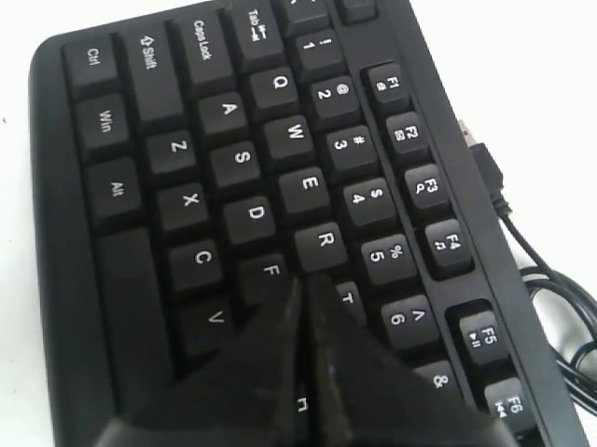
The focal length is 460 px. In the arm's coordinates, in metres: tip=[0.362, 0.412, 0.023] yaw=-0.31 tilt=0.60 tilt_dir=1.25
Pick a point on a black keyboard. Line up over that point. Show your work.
Black keyboard: pixel (187, 140)
Where the gripper would land: (302, 332)
Offset right in the image ~ -0.038 m
Offset up in the image ~ 0.060 m
Image right, in the arm's axes = (cos(yaw), sin(yaw)) = (cos(-0.31), sin(-0.31)) = (0.952, -0.305)
Image up, in the arm's axes = (-sin(yaw), cos(yaw)) = (0.305, 0.952)
Move = offset right * image right + offset up * image up = -0.038 * (0.952, -0.305) + 0.060 * (0.305, 0.952) = (-0.018, 0.069) m
Target = tip + move = (0.362, 0.412) + (-0.018, 0.069) = (0.344, 0.481) m
Length of the move = sqrt((-0.018)**2 + 0.069**2) = 0.071 m
Already lined up (within 0.02 m)? 0.071 >= 0.02, so no
